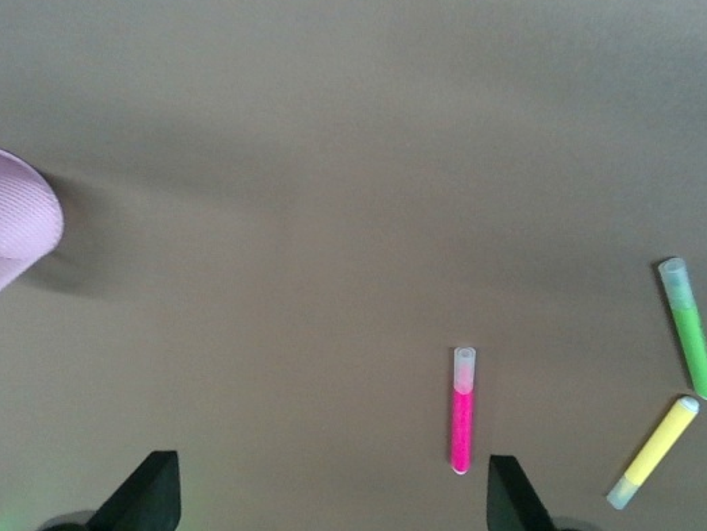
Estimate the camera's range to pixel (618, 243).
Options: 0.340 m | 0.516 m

0.340 m

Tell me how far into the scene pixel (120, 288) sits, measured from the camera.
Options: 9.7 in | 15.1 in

15.1 in

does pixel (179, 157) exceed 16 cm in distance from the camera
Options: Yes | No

Yes

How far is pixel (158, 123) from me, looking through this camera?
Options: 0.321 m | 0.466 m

0.321 m

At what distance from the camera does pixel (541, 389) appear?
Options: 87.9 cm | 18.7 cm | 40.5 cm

40.5 cm

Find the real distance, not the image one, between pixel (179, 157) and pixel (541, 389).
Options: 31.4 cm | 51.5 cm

31.4 cm

